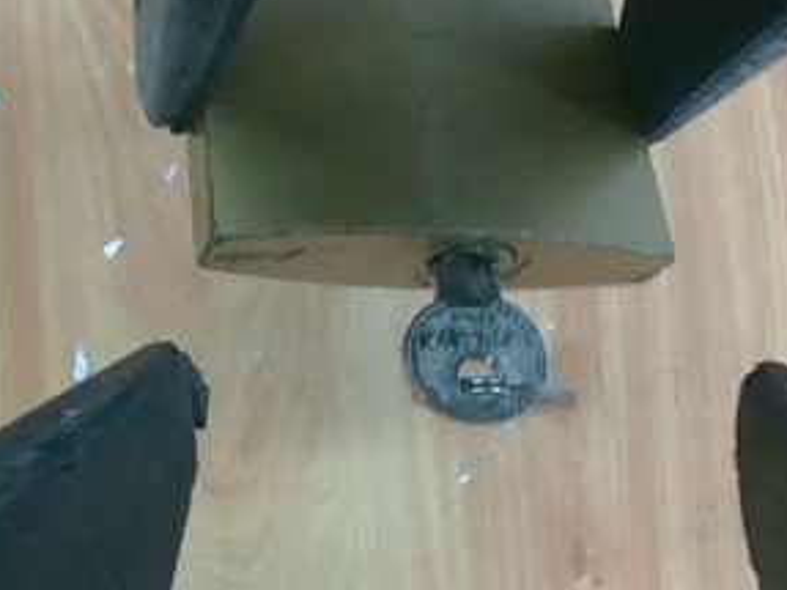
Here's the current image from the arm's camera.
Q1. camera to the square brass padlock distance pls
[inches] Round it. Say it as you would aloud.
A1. Six inches

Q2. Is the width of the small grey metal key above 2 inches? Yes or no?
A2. No

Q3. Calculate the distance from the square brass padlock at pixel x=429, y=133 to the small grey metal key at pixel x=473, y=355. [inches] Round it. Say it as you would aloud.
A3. One inch

